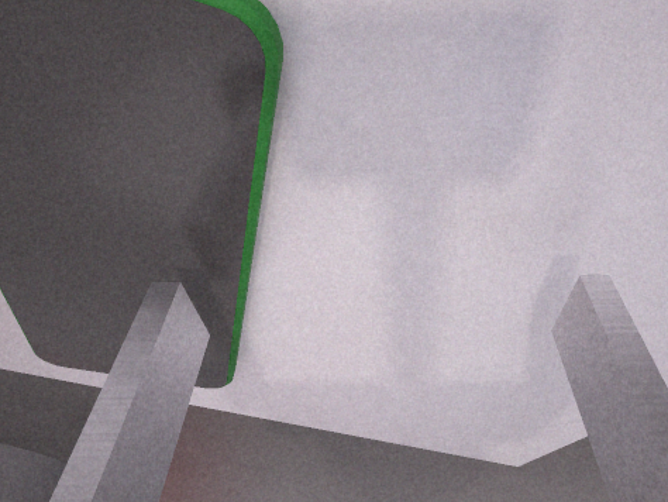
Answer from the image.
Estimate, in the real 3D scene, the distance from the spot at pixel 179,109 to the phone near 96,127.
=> 1.8 cm
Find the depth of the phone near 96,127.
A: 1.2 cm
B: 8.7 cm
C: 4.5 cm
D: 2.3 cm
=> B
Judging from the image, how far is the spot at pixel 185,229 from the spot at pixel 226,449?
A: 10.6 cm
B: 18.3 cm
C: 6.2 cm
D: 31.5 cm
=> B
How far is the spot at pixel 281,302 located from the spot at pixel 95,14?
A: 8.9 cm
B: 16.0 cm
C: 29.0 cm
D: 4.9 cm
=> A
